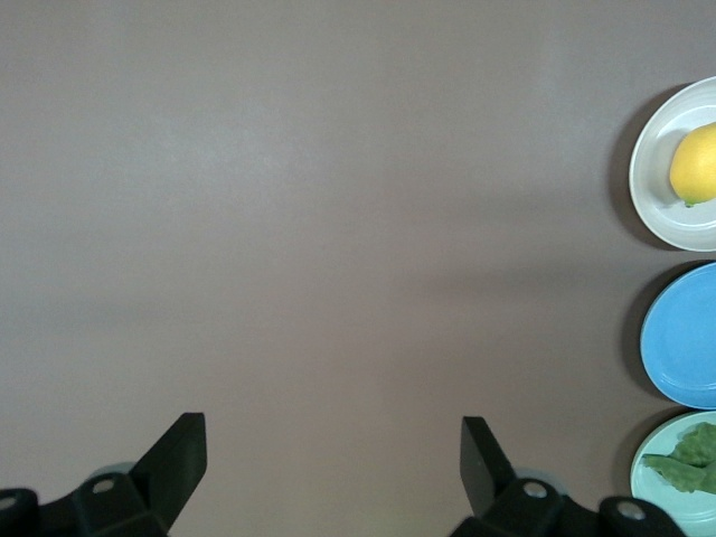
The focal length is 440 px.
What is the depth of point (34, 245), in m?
0.56
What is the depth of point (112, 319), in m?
0.58
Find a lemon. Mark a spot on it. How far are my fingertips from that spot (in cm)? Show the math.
Where the fingertips would meet: at (334, 437), depth ≈ 16.4 cm
Lemon: at (691, 173), depth ≈ 46.8 cm
Ahead = object depth - fingertip depth = 46.8 - 16.4 = 30.4 cm
Right of the fingertips ≈ 37.0 cm
Down from the fingertips ≈ -17.0 cm
Total distance = √(ahead² + right² + down²) = √(30.4² + 37.0² + (-17.0)²) = 50.8 cm
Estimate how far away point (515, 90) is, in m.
0.51
